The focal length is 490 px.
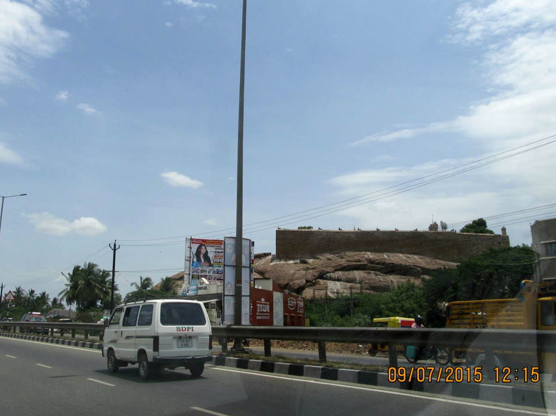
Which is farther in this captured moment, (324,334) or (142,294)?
(142,294)

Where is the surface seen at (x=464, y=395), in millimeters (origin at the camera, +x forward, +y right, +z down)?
(7982, 2976, 2999)

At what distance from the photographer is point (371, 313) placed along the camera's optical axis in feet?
109

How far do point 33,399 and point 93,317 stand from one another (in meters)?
40.7

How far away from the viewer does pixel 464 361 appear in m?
12.5

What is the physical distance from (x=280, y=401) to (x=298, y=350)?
14.3m

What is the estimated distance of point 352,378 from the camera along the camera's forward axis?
9.90 metres

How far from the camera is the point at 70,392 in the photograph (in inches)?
369

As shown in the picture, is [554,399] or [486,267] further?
[486,267]

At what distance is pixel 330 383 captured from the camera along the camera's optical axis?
9701mm

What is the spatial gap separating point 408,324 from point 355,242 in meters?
48.3

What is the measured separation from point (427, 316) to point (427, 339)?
2053cm

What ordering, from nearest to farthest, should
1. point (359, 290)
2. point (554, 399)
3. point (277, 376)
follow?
1. point (554, 399)
2. point (277, 376)
3. point (359, 290)

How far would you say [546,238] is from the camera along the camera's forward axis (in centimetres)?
3233

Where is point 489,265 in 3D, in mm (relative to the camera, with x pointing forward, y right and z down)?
(30663, 13036, 3568)

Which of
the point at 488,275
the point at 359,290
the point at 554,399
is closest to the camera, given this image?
the point at 554,399

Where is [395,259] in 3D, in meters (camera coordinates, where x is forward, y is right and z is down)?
(62.45, 14.77, 6.49)

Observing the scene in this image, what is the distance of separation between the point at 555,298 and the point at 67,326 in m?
24.2

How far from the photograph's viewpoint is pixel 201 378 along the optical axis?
11.1 metres

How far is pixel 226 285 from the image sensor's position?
2814cm

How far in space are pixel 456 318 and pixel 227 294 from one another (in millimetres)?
15999

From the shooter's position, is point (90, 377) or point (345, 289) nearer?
point (90, 377)

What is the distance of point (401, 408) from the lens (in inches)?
283
